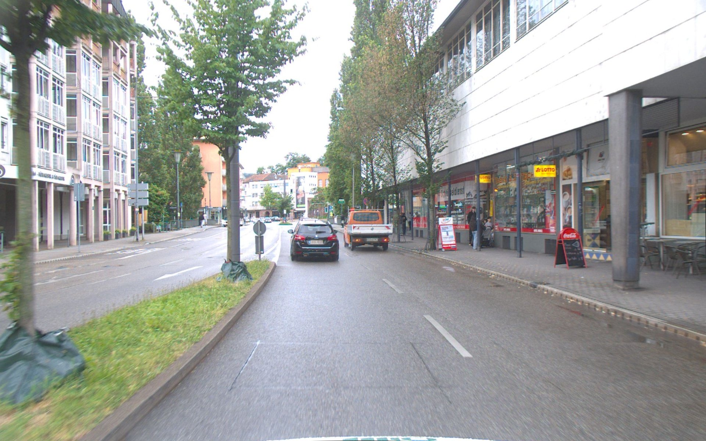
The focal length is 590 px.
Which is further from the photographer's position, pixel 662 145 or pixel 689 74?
pixel 662 145

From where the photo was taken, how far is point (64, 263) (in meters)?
24.3

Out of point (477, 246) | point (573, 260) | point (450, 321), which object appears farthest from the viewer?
point (477, 246)

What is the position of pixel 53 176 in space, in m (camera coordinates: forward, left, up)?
(33.83, 17.41, 2.21)

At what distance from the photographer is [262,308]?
10.2 meters

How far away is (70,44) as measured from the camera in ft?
17.4

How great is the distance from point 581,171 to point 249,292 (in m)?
10.4

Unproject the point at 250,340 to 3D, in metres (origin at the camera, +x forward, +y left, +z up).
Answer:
(7.55, 1.37, -1.49)

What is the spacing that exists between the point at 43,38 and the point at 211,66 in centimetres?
755

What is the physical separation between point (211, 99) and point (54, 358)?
9.51 meters

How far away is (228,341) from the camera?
7.53 meters

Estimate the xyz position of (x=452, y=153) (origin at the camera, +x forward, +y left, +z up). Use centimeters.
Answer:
(2903, -457, 298)

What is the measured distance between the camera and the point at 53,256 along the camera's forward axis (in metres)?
28.7

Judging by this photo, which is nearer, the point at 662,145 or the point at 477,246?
the point at 662,145

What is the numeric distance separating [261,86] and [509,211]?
16572mm

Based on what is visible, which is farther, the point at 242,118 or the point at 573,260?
the point at 573,260

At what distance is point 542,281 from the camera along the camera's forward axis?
14289 mm

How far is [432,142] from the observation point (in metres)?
32.5

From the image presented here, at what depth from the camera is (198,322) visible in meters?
7.81

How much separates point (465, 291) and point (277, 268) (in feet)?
23.8

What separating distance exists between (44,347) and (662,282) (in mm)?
12193

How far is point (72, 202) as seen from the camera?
37541 millimetres

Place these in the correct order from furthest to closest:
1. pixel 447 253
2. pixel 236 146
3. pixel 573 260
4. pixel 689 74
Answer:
pixel 447 253 > pixel 573 260 > pixel 236 146 > pixel 689 74
